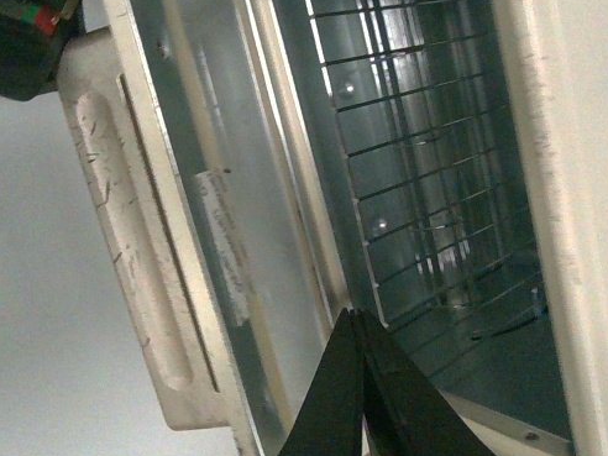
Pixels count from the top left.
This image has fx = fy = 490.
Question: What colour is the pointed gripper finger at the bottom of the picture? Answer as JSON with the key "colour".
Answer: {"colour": "black"}

Question: Distance of the handle near (130, 240) from the lens in cm?
Answer: 15.5

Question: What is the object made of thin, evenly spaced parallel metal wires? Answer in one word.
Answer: rack

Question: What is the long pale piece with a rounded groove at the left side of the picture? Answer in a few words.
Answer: a door handle

